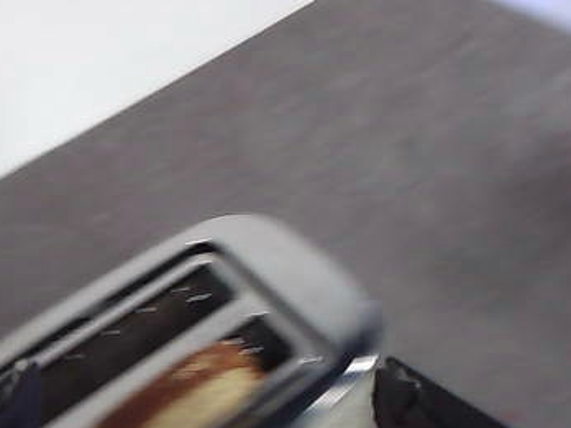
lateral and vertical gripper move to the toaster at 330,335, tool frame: 2.7 inches right; 5.1 inches down
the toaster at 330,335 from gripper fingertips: 11.8 inches
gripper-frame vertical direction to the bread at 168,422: down
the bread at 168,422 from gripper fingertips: 10.6 inches
